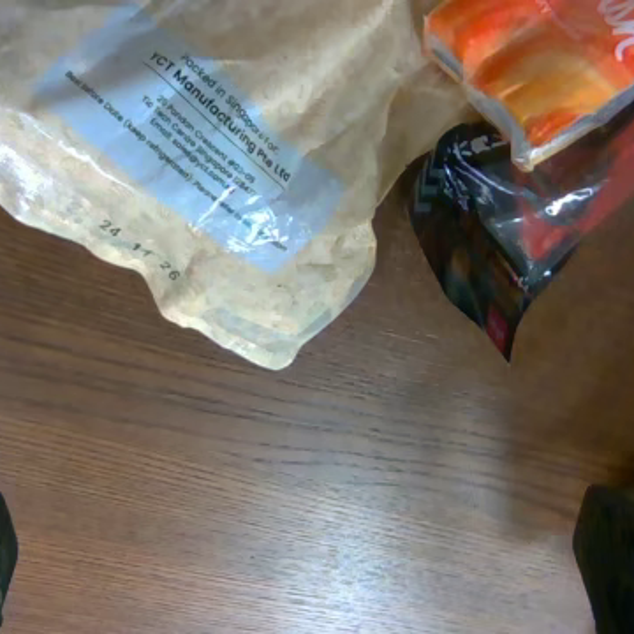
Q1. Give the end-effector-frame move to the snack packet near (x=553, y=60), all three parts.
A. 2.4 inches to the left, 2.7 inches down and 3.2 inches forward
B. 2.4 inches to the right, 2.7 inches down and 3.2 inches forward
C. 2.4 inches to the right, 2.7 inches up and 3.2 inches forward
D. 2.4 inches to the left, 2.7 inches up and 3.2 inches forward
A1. C

